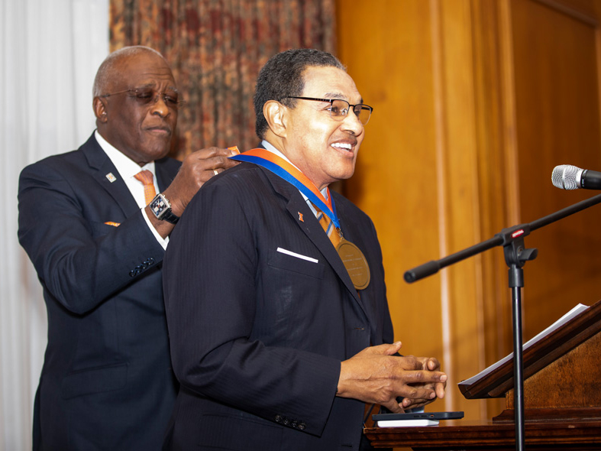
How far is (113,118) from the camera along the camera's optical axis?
2.55 m

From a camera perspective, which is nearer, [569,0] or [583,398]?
[583,398]

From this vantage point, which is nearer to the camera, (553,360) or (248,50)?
(553,360)

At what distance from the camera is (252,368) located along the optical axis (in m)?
1.56

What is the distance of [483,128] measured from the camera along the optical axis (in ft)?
12.0

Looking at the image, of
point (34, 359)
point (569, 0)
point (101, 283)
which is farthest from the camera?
point (569, 0)

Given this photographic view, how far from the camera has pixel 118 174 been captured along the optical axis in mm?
2503

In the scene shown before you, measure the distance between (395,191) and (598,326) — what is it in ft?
7.67

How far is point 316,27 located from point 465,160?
3.73 ft

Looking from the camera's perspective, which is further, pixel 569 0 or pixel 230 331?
pixel 569 0

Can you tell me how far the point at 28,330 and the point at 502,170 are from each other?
2.55 meters

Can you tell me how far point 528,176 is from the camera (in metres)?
3.87

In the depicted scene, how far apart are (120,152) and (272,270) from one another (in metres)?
1.12

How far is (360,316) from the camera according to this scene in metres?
1.84

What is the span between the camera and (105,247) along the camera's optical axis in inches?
82.6

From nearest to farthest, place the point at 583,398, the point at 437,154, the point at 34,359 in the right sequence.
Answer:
the point at 583,398, the point at 34,359, the point at 437,154

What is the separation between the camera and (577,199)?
4102 mm

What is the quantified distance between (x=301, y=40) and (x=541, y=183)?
1604 millimetres

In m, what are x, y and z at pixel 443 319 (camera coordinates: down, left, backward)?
(0.50, -0.76, -3.64)

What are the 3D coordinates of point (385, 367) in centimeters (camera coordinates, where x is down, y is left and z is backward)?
(34, -20, -163)

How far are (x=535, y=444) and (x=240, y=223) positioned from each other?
83 cm

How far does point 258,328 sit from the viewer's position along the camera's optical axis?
172 centimetres

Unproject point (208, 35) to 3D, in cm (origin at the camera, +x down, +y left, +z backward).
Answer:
(-97, 47, -351)
